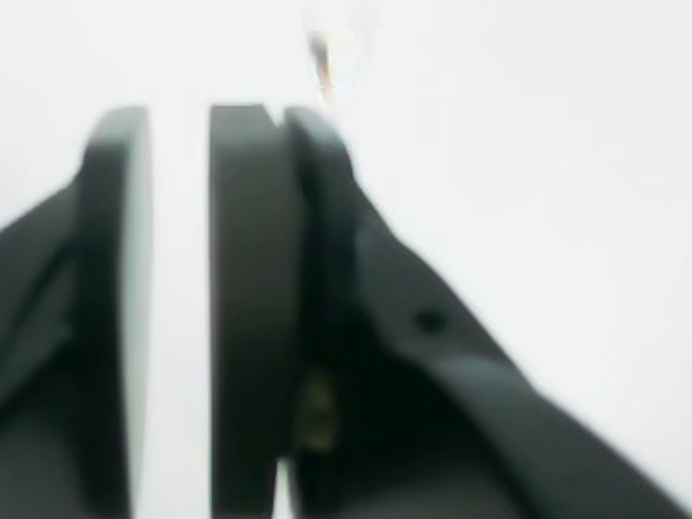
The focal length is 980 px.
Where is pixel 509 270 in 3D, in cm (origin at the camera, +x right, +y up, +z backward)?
(3.1, -0.2, -19.6)

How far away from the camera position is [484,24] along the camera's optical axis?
0.641 ft

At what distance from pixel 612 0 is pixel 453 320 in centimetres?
13.3

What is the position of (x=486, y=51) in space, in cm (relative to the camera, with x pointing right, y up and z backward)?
(2.6, 4.1, -19.5)

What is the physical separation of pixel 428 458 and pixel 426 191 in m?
0.115

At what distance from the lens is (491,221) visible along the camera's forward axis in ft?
0.640

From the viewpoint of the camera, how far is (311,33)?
18.8 centimetres

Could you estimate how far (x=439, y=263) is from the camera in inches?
7.59

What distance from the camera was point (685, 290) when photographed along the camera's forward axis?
0.204m

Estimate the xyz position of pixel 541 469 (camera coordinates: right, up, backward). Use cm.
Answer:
(1.3, -1.5, -7.1)

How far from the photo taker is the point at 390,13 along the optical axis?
7.54 inches

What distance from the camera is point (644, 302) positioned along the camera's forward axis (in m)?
0.202

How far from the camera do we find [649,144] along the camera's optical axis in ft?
0.663

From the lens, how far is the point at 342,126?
0.619 ft
